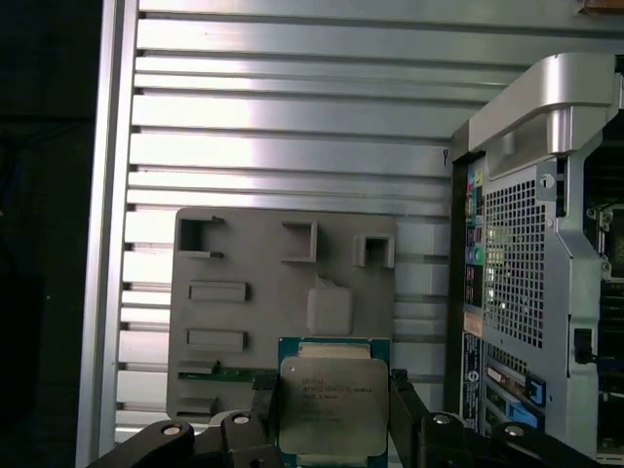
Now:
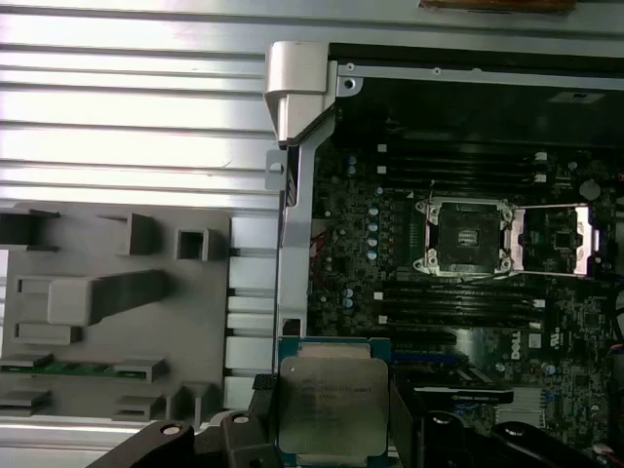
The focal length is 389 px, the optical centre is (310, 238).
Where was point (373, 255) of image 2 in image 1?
hidden
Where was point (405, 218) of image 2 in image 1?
hidden
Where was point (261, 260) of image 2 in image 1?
[429, 266]
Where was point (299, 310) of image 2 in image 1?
[591, 320]
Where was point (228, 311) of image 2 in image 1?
[394, 317]
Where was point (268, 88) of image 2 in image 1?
[545, 101]
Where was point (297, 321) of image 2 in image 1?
[589, 330]
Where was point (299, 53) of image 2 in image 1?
[585, 65]
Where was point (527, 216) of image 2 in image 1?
out of view
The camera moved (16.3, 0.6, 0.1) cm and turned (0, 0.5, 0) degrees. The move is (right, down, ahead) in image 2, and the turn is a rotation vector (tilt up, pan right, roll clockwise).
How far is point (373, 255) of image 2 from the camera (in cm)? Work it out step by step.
Same point in image 1: hidden, so can't triangulate
Depth ≈ 35.8 cm
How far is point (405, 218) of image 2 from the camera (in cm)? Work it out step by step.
Same point in image 1: hidden, so can't triangulate
Depth ≈ 36.6 cm
